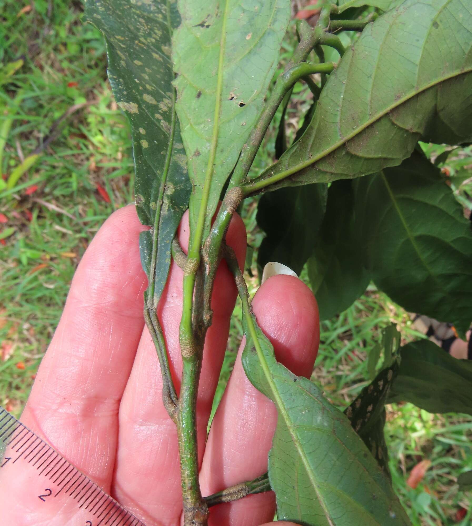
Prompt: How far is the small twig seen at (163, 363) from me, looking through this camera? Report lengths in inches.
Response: Close to 5 in.

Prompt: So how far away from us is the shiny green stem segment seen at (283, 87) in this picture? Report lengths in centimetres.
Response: I'd say 11 cm.

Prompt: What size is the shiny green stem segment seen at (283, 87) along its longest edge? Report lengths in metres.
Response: About 0.04 m.

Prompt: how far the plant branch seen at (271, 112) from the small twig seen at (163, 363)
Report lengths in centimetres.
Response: 6 cm

